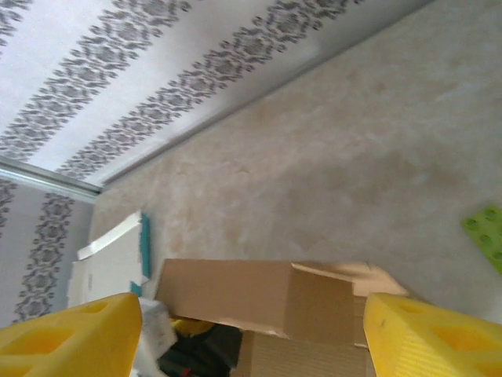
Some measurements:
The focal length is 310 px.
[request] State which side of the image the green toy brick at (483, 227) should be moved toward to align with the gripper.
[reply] left
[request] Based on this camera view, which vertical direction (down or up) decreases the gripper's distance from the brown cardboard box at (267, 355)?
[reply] down
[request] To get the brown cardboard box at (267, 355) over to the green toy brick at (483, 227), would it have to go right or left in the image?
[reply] right
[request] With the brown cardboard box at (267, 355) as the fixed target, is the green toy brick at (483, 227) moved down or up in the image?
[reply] down
